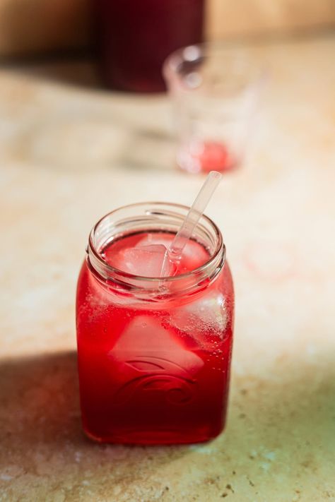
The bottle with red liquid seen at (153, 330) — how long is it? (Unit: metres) Around 0.123 m long.
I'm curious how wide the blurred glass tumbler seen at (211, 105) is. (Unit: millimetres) Probably around 65 mm.
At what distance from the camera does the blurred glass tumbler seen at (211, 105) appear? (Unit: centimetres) Approximately 87.8 cm.
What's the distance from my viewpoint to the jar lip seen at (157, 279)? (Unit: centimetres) It's roughly 52.9 cm from the lens.
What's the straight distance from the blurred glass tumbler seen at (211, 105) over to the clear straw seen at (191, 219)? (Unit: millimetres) Best guess: 334 mm.
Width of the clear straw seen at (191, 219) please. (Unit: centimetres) 0.7 cm
